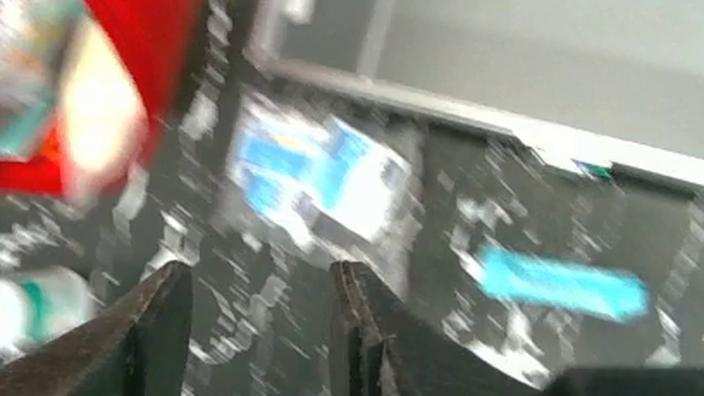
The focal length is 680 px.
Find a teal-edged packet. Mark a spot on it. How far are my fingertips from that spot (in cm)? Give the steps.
Where the fingertips would meet: pixel (258, 272), depth ~ 14.9 cm
Teal-edged packet: pixel (513, 276), depth ~ 34.4 cm
Forward = object depth - fingertip depth = 34.4 - 14.9 = 19.5 cm
Right of the fingertips ~ 11.9 cm
Down from the fingertips ~ 2.4 cm
Distance = sqrt(forward**2 + right**2 + down**2) = sqrt(19.5**2 + 11.9**2 + 2.4**2) = 23.0 cm
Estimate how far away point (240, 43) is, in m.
0.413
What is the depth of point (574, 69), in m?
0.330
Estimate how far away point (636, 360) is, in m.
0.322
